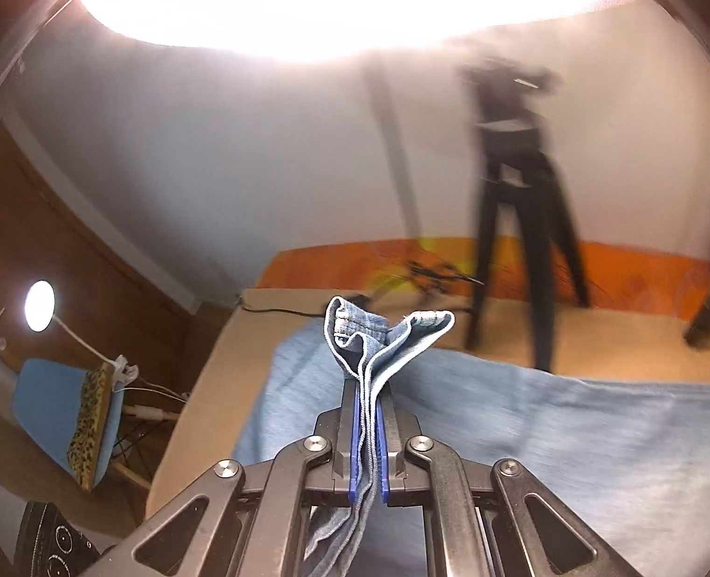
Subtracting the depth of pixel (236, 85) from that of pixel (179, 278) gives one hundred centimetres.
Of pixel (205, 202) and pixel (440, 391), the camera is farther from pixel (205, 202).
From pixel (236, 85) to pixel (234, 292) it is eighty-four centimetres.
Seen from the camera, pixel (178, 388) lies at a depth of one hundred thirteen centimetres.
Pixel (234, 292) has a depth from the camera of ninety-nine centimetres.
